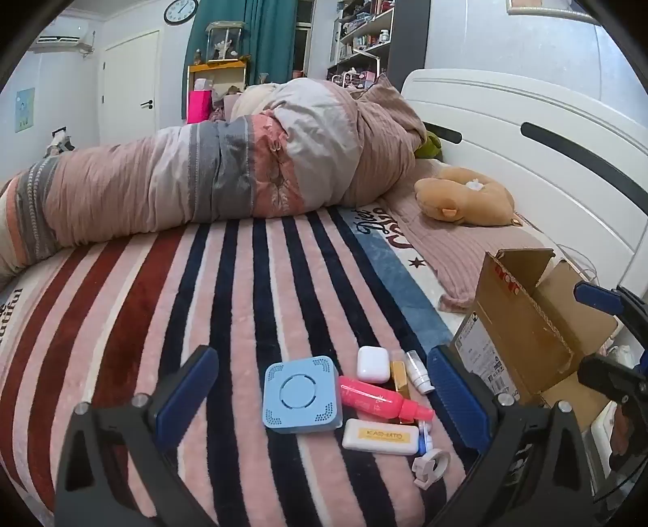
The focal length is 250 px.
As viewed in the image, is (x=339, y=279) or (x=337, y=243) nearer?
(x=339, y=279)

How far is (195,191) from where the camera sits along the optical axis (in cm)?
47.1

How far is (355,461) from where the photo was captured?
8.07 inches

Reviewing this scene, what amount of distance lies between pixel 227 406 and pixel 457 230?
533 mm

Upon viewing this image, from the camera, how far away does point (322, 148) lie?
1.626 feet

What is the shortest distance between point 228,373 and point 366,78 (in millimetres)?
2180

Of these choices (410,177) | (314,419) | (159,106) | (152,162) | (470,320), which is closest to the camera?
(314,419)

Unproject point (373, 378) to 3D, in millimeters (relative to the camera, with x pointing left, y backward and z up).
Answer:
(-62, -284, -127)

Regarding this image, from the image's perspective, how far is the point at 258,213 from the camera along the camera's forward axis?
58.6 centimetres

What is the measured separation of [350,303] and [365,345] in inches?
3.34

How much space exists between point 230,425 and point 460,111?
1.231 meters

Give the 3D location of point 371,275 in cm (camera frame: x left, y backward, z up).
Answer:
(-9.1, -46.3, -0.2)

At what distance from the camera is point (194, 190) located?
0.469 metres

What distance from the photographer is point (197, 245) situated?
0.492 meters

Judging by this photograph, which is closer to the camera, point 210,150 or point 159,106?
point 210,150

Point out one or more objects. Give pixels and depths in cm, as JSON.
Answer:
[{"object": "brown plush toy", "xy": [466, 199], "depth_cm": 47.6}, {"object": "rolled duvet", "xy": [203, 178], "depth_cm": 46.6}, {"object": "pink bottle", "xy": [381, 399], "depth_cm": 23.8}, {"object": "yellow label", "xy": [381, 437], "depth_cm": 21.5}, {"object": "white earbud case", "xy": [373, 364], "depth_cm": 29.6}, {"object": "gold bar", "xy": [399, 375], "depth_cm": 28.5}]

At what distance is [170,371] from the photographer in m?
0.260

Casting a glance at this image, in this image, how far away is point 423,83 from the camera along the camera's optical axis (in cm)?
94.6
